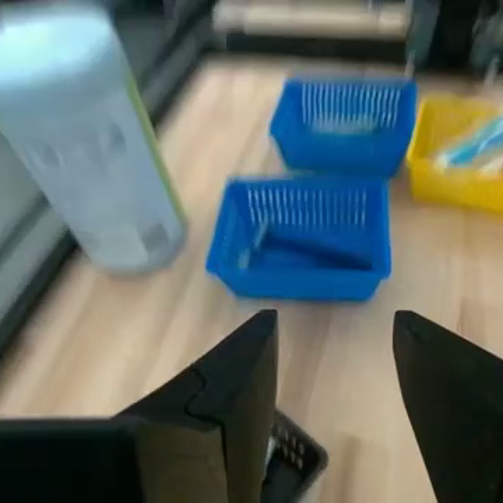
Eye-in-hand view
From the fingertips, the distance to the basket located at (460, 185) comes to 381 millimetres.
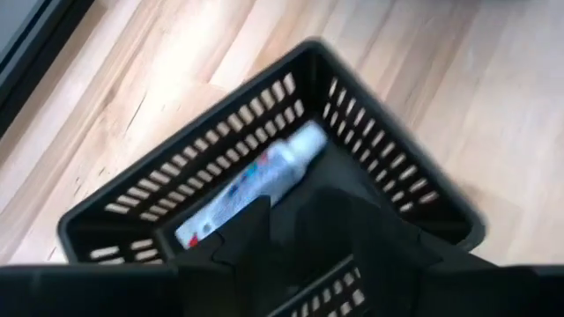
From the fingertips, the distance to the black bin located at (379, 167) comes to 56 millimetres.
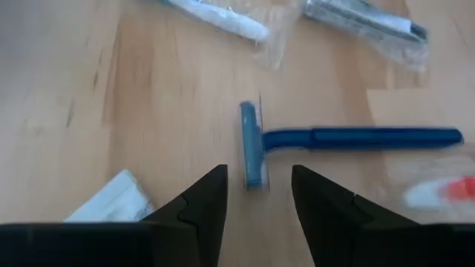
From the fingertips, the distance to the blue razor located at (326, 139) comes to 37 millimetres.
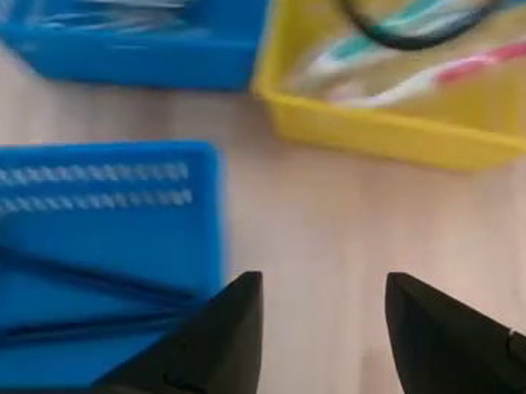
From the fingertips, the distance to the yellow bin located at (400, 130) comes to 159 millimetres.
